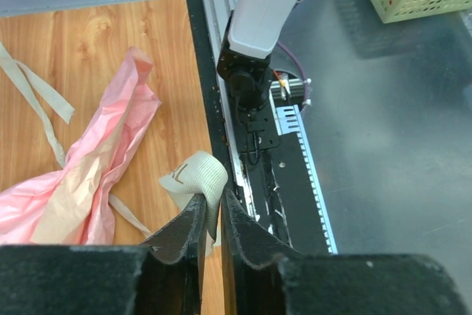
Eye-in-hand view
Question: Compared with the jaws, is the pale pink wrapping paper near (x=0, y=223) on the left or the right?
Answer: I'd say left.

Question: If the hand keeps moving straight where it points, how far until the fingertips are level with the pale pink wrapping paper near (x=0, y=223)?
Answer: Looks like 8.3cm.

